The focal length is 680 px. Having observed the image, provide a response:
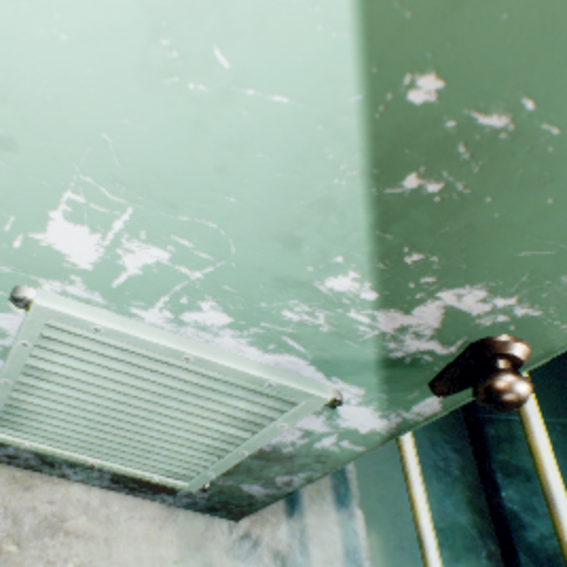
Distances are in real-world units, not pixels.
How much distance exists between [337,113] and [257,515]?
156 cm

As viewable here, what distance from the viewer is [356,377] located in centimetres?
129

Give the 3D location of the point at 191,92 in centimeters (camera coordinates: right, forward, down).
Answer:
(-11, 80, -22)

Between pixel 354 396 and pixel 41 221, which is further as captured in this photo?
pixel 354 396

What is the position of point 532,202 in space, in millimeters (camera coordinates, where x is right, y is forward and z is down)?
(308, 933, -97)

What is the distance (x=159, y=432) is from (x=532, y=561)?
306cm

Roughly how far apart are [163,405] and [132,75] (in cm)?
77

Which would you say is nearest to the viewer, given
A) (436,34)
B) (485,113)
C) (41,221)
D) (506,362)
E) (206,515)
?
(436,34)

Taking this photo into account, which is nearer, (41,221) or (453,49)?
(453,49)

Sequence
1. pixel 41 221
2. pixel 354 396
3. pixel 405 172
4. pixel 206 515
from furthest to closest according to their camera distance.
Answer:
pixel 206 515, pixel 354 396, pixel 41 221, pixel 405 172

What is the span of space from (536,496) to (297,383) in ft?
10.9

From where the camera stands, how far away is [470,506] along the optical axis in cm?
396

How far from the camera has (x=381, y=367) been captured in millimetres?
1262

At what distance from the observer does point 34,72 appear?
2.54ft

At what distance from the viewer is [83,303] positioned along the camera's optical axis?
1124mm

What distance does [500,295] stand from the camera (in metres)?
1.09

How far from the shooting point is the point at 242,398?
52.3 inches

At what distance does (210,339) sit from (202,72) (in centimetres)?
54

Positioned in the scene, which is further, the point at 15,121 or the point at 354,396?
the point at 354,396

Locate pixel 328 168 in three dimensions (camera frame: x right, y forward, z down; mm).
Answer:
(50, 887, -140)

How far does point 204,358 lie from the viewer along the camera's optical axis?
3.94 ft

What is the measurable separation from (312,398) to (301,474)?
459 millimetres

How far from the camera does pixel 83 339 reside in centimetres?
119
